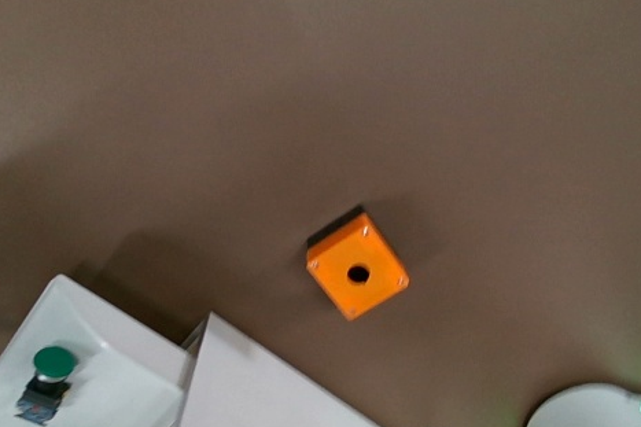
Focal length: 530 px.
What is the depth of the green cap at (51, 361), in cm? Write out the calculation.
True span ≈ 3.7 cm
Opposite edges: (36, 355), (73, 370)
Span in the image = √((73 − 36)² + (370 − 355)²) = 40 px
Depth = focal length × true span / span in the image = 530 × 3.7 / 40 = 49.0 cm
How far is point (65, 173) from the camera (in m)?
0.548
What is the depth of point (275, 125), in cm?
52.5
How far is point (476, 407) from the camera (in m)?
0.670
